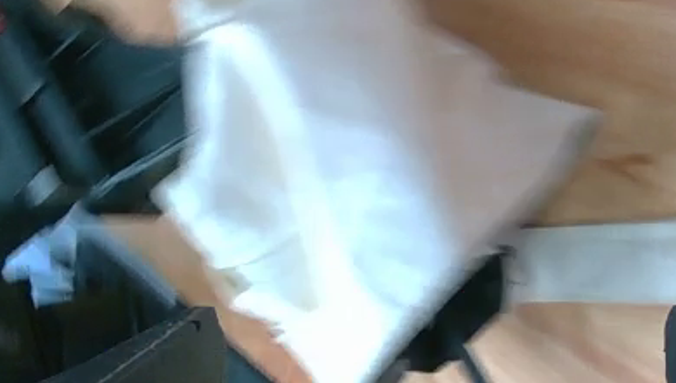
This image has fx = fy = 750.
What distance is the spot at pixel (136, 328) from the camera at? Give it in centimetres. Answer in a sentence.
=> The range from the camera to the spot at pixel (136, 328) is 54.6 centimetres.
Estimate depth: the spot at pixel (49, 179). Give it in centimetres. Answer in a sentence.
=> The spot at pixel (49, 179) appears at a camera distance of 29.7 centimetres.
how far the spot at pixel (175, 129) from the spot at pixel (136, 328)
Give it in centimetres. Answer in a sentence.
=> The estimated distance from the spot at pixel (136, 328) to the spot at pixel (175, 129) is 29.5 centimetres.
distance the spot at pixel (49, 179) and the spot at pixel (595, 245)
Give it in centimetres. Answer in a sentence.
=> The spot at pixel (595, 245) lies at a distance from the spot at pixel (49, 179) of about 20.9 centimetres.
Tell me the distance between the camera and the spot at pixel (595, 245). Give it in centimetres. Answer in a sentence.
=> From the viewpoint of this photo, the spot at pixel (595, 245) is 27.9 centimetres away.
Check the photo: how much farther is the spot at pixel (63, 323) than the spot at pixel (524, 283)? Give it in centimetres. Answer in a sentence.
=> From the viewpoint, the spot at pixel (63, 323) is farther than the spot at pixel (524, 283) by approximately 21.1 centimetres.
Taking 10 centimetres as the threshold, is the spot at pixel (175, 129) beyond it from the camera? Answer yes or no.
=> yes
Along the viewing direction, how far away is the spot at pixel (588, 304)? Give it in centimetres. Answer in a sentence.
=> Measured from the camera, the spot at pixel (588, 304) is 28.2 centimetres away.
